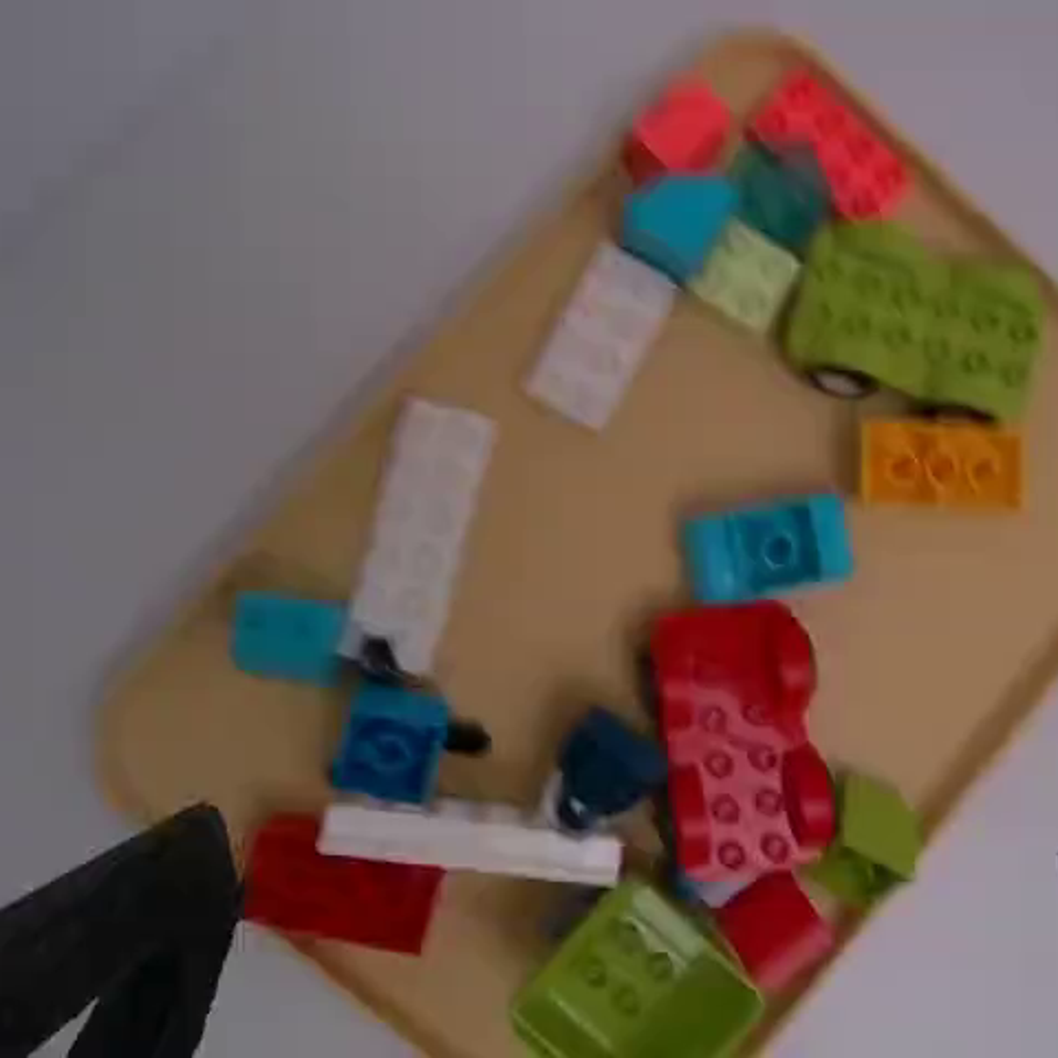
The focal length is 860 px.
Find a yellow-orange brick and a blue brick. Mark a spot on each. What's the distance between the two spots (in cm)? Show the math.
Yellow-orange brick: pixel (940, 463), depth ~ 32.4 cm
Blue brick: pixel (770, 547), depth ~ 31.7 cm
Gap across the image ~ 7.2 cm
Depth gap = 32.4 - 31.7 = 0.7 cm
Total distance = sqrt(gap across the image**2 + depth gap**2) = sqrt(7.2**2 + 0.7**2) = 7.2 cm
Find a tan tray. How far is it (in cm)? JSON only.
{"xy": [554, 497], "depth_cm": 32.6}
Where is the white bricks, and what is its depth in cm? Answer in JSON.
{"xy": [417, 530], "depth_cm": 31.4}
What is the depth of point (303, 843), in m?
0.29
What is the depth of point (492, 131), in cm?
33.3
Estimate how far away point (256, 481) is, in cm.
31.8
